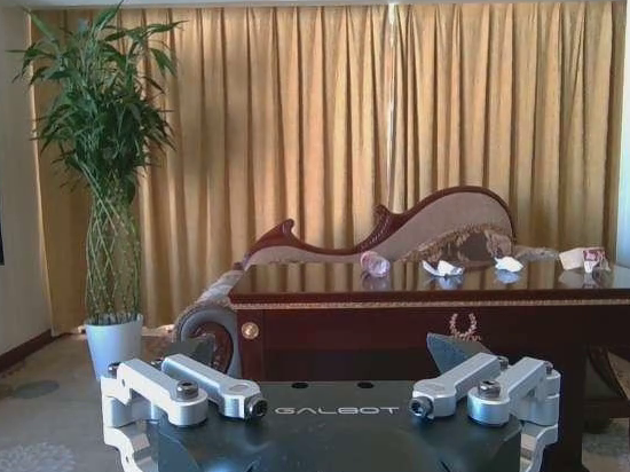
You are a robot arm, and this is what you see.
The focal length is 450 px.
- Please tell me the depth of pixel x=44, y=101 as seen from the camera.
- About 3126 mm.
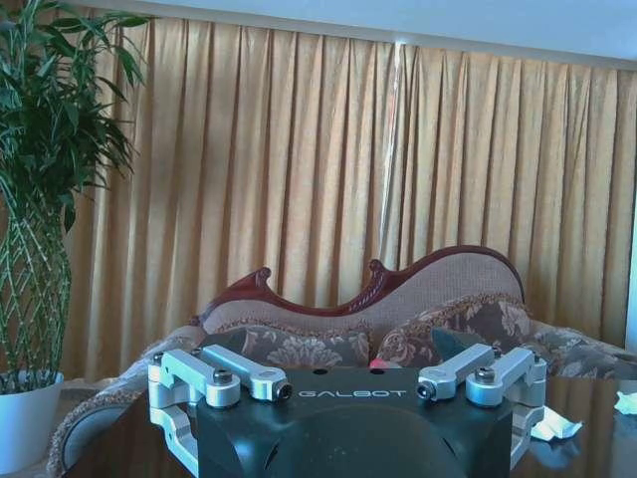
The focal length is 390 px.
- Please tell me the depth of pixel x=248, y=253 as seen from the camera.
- About 2474 mm.
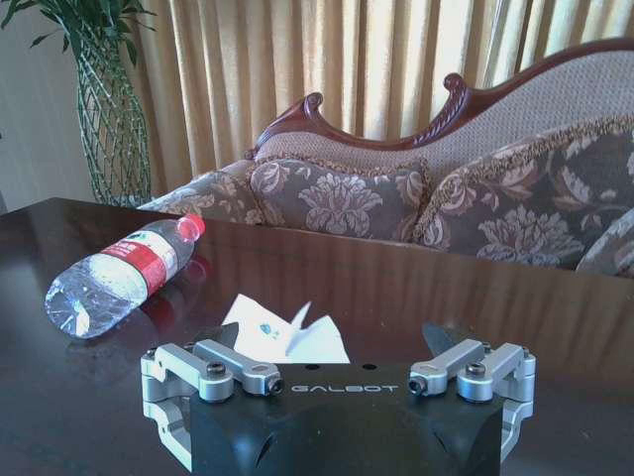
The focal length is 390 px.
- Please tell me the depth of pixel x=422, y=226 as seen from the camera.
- About 1402 mm.
